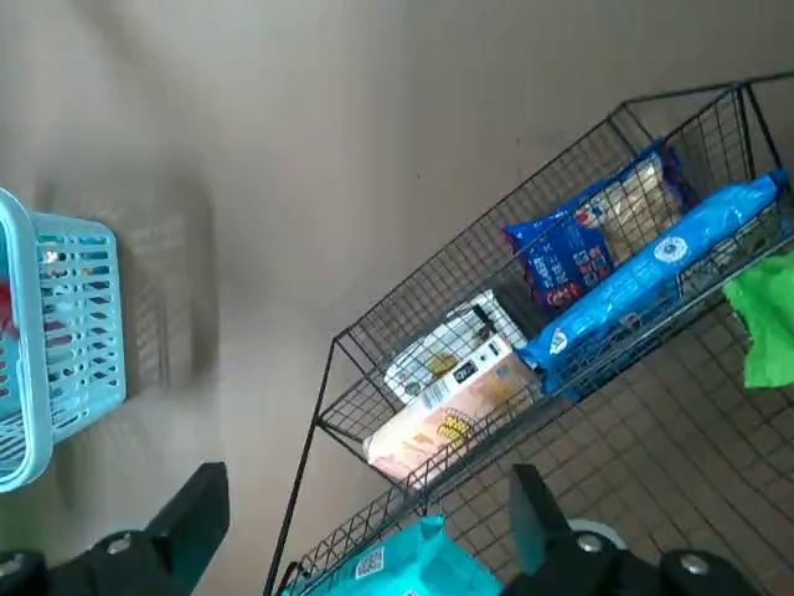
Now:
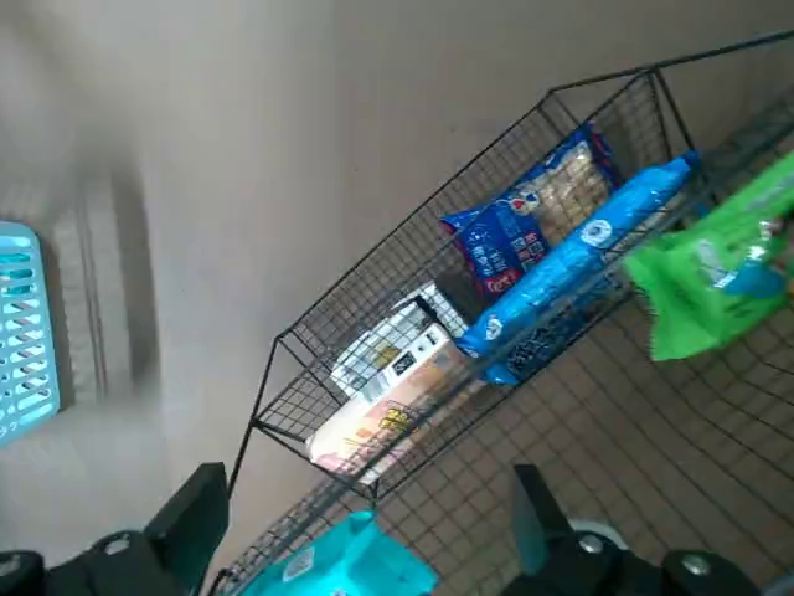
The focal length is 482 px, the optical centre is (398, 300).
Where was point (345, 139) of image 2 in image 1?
[409, 148]
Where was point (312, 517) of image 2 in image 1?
[384, 518]
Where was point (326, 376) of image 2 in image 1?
[381, 379]
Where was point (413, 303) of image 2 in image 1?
[471, 312]
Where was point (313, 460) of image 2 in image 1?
[370, 461]
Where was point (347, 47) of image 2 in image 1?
[416, 58]
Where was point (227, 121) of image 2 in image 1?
[296, 127]
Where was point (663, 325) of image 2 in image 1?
[758, 351]
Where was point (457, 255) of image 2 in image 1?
[517, 265]
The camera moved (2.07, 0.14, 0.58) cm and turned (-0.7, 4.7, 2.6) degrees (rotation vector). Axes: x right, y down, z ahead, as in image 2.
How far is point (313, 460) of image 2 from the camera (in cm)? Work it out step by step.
Same point in image 1: (370, 461)
Lens distortion: small
Without the rotation = (370, 461) rotated by (0.7, -4.7, -2.6) degrees = (338, 458)
Parallax in x = 338 − 313 = 25 px
Pixels from centre = 338 − 398 = -60 px
Depth = (focal length × move right − pixels from centre × move ahead) / parallax = (482 × 2.07 − (-60) × 0.58) / 25 = (997.74 − (-34.8)) / 25 = 1032.54 / 25 = 41.3 cm
